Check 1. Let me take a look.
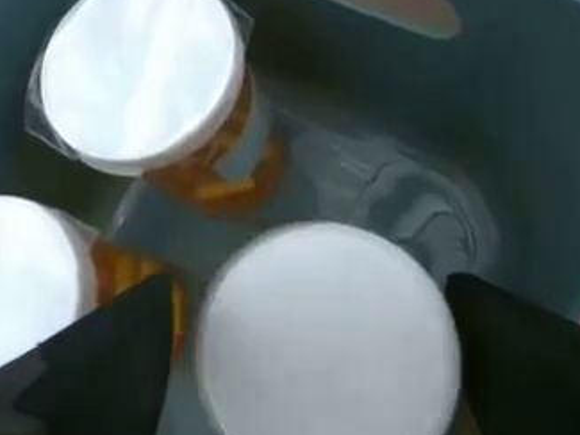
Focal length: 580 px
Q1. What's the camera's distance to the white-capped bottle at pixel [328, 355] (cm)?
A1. Approximately 9.7 cm

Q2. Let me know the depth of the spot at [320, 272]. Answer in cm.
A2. Approximately 10.0 cm

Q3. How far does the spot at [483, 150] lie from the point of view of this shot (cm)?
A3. Approximately 14.7 cm

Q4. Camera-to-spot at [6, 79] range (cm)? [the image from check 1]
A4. Approximately 12.7 cm

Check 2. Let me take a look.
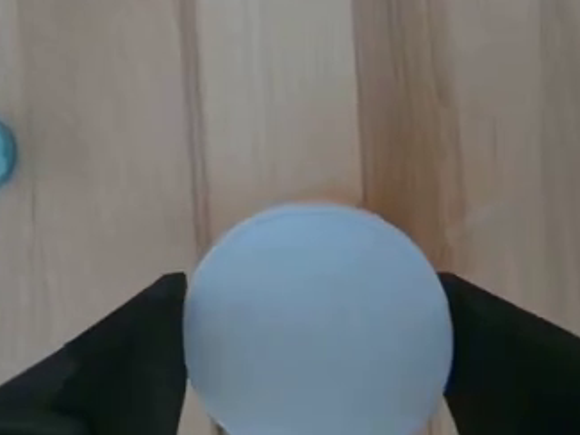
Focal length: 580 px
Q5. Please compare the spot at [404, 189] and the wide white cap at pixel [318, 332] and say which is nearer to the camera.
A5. The wide white cap at pixel [318, 332]

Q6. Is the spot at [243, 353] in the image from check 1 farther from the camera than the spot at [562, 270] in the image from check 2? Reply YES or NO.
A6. NO

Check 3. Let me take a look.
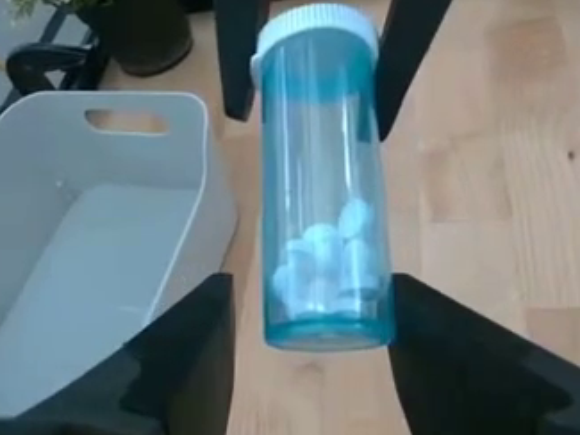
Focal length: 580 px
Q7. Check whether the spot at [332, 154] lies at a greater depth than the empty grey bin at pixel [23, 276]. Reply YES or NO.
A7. NO

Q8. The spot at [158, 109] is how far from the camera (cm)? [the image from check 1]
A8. Approximately 11.4 cm

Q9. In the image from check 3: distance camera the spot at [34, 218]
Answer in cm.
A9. Approximately 35.3 cm

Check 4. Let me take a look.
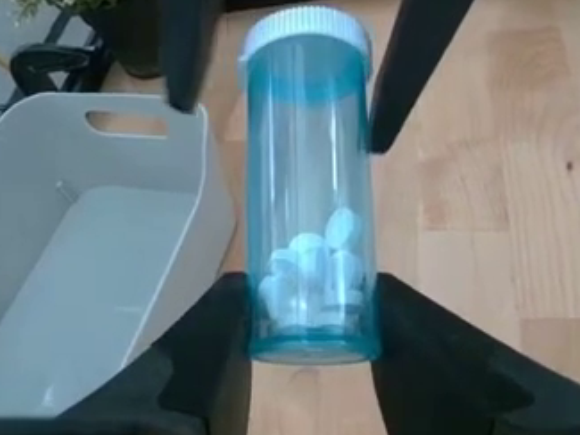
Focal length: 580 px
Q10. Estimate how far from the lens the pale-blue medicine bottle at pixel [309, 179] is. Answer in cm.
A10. Approximately 9.9 cm

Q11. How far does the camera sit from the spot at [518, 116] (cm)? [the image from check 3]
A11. Approximately 34.6 cm

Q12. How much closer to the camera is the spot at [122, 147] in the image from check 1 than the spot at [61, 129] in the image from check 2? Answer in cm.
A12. 4.9 cm

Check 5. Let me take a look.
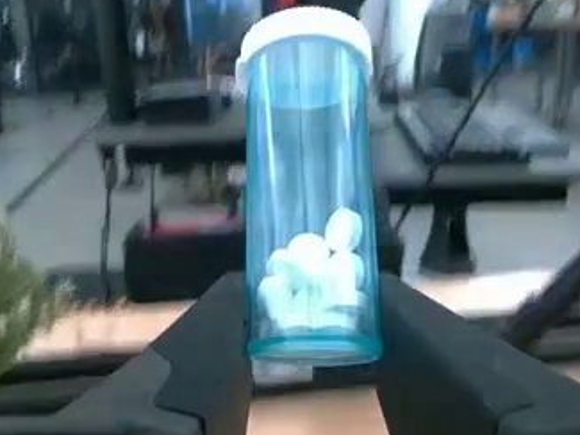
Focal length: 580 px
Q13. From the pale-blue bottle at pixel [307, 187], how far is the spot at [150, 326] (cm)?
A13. Approximately 52.7 cm

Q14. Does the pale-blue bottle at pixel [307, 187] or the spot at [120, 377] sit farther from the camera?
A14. The pale-blue bottle at pixel [307, 187]

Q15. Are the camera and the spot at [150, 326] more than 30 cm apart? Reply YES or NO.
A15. YES

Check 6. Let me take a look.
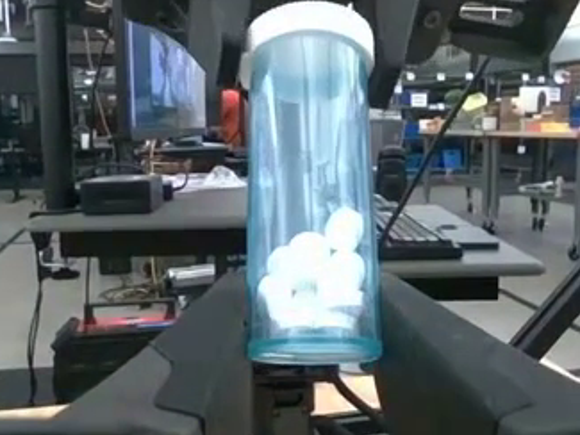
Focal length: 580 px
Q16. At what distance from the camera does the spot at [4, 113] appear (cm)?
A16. Approximately 475.0 cm

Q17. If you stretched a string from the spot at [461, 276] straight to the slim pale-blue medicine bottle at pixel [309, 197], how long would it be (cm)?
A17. Approximately 81.4 cm

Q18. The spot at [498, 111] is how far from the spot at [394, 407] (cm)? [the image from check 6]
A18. Approximately 540.1 cm

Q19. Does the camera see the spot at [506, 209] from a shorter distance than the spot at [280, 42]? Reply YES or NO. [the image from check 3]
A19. NO

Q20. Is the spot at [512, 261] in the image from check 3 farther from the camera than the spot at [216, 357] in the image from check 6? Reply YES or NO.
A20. YES

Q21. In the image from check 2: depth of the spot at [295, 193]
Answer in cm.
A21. Approximately 16.1 cm

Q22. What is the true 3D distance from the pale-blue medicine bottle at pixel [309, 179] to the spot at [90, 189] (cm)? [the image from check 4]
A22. Approximately 31.7 cm

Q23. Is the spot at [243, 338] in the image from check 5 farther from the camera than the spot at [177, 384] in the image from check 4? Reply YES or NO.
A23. YES

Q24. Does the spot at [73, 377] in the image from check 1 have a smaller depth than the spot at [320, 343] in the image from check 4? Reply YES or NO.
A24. YES

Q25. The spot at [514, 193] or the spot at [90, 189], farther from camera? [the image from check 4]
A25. The spot at [90, 189]

